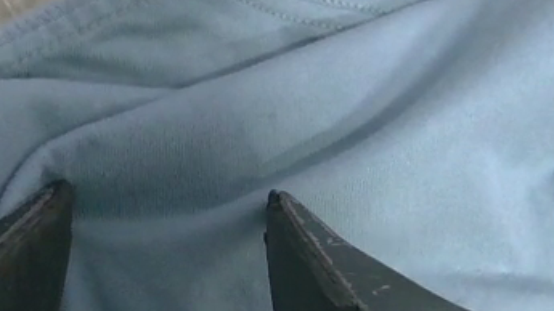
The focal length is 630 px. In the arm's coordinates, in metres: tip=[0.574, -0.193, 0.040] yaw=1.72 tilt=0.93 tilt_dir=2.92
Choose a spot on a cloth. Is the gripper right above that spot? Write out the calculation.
Cloth: at (490, 122)
Where the gripper would land: (149, 196)
Offset right in the picture ≈ 0.101 m
Offset up in the picture ≈ 0.019 m
Picture right, in the arm's axes = (cos(yaw), sin(yaw)) = (cos(1.72), sin(1.72)) = (-0.149, 0.989)
Picture up, in the arm's axes = (-sin(yaw), cos(yaw)) = (-0.989, -0.149)
Move = offset right × picture right + offset up × picture up = 0.101 × (-0.149, 0.989) + 0.019 × (-0.989, -0.149) = (-0.034, 0.097) m
Goal = tip + move = (0.574, -0.193) + (-0.034, 0.097) = (0.540, -0.096) m
Distance to move = √((-0.034)² + 0.097²) = 0.103 m
Lined up (within 0.02 m)? 0.103 ≥ 0.02, so no
